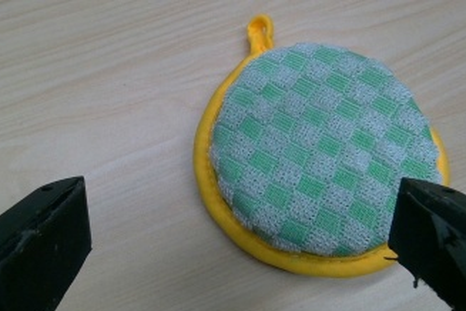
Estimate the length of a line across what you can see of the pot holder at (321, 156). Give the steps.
Physical size ≈ 11.2 cm
Edges: (266, 263), (371, 61)
Apparent size = √((371 - 266)² + (263 - 61)²) = 228 px
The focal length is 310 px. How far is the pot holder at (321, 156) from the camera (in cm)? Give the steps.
Depth = focal length · physical size / apparent size = 310 · 11.2 / 228 = 15.2 cm
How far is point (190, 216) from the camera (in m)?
0.164
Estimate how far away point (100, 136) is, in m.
0.179
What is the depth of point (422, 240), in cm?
7.5
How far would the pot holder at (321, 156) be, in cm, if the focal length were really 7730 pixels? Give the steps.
Depth = focal length · physical size / apparent size = 7730 · 11.2 / 228 = 379.7 cm
